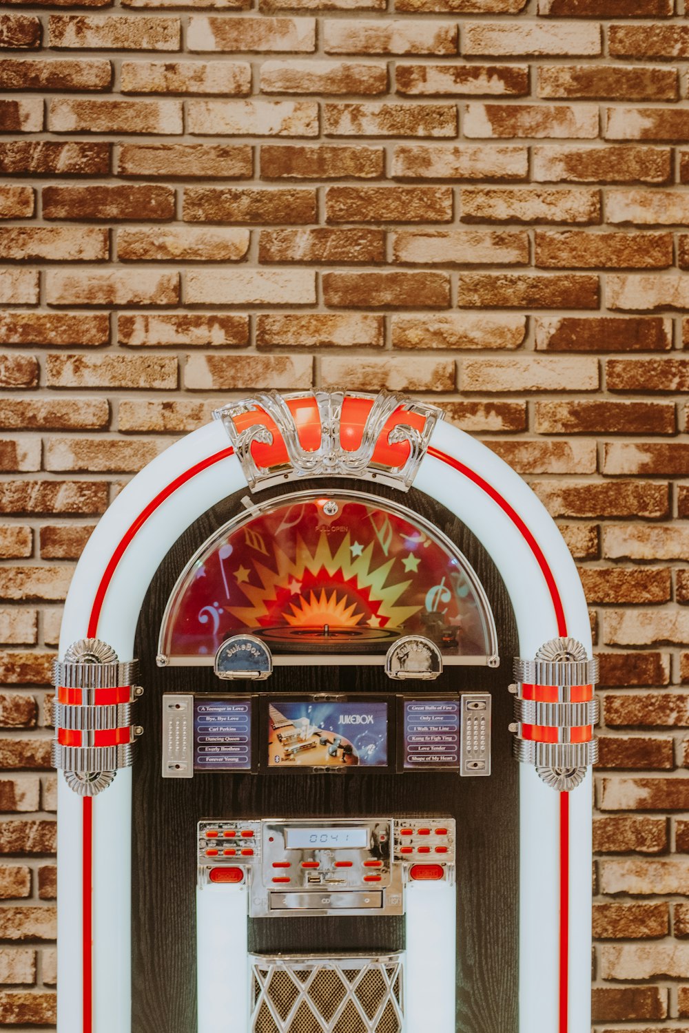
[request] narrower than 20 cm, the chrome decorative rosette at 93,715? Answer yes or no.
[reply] yes
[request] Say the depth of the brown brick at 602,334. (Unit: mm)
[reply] Around 1784 mm.
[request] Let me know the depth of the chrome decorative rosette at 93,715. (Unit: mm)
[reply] The camera is 1297 mm from the chrome decorative rosette at 93,715.
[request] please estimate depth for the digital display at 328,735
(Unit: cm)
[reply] Approximately 135.3 cm.
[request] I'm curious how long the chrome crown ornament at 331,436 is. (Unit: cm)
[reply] I'd guess 24.8 cm.
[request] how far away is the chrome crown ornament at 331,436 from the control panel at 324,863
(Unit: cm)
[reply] Roughly 53.7 cm.
